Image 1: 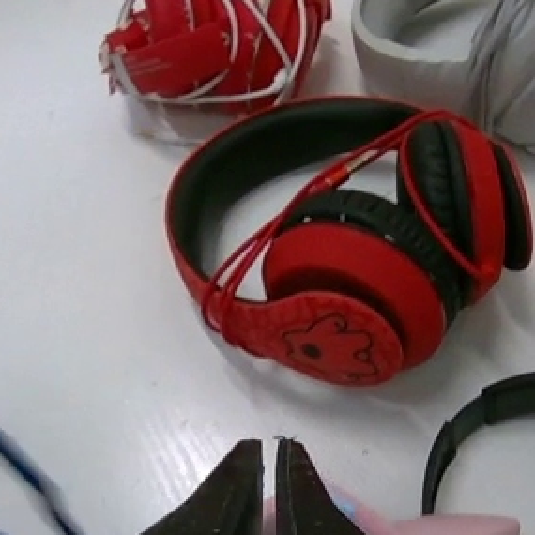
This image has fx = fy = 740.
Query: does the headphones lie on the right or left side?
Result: right
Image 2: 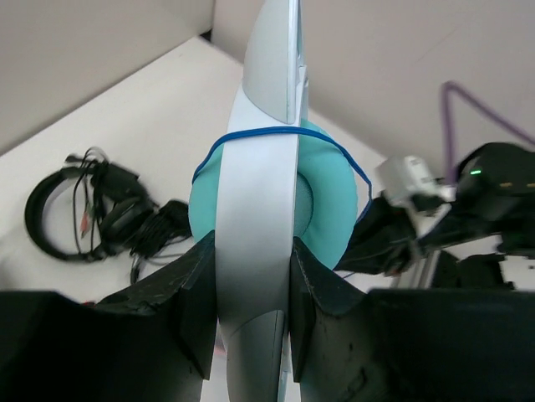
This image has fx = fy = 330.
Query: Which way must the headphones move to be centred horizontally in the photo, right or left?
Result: right
